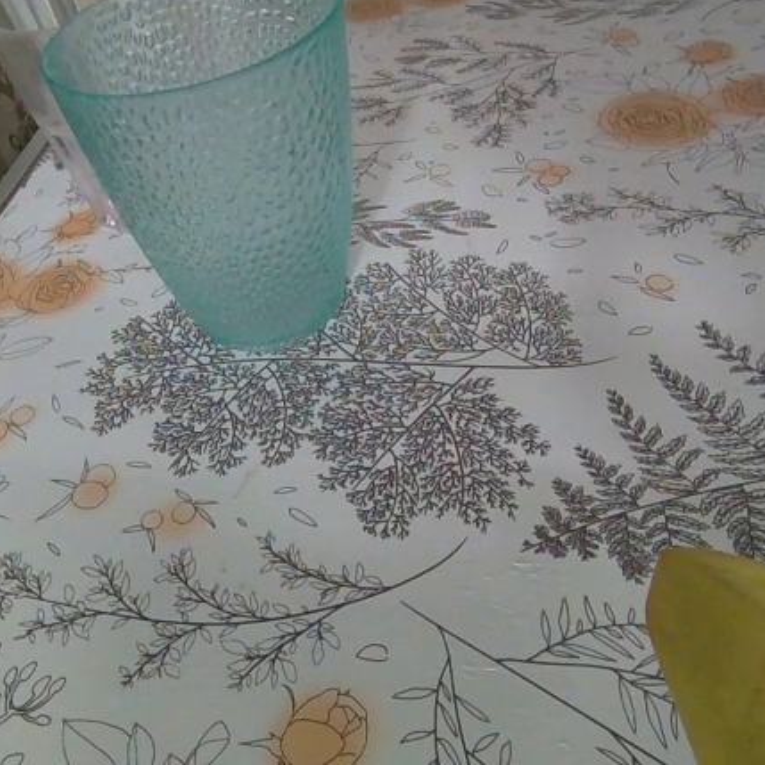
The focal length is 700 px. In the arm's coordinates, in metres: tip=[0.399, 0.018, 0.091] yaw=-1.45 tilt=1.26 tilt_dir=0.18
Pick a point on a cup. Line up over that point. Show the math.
Cup: at (211, 143)
Where the gripper would land: (359, 750)
Gap right in the picture ≈ -0.015 m
Gap up in the picture ≈ 0.100 m
Picture right, in the arm's axes = (cos(yaw), sin(yaw)) = (cos(-1.45), sin(-1.45)) = (0.121, -0.993)
Picture up, in the arm's axes = (-sin(yaw), cos(yaw)) = (0.993, 0.121)
Move = gap right · picture right + gap up · picture up = -0.015 · (0.121, -0.993) + 0.100 · (0.993, 0.121) = (0.097, 0.027) m
Target = tip + move = (0.399, 0.018) + (0.097, 0.027) = (0.496, 0.045) m
Distance to move = √(0.097² + 0.027²) = 0.101 m
Lined up to begin with (within 0.02 m)? 0.101 ≥ 0.02, so no
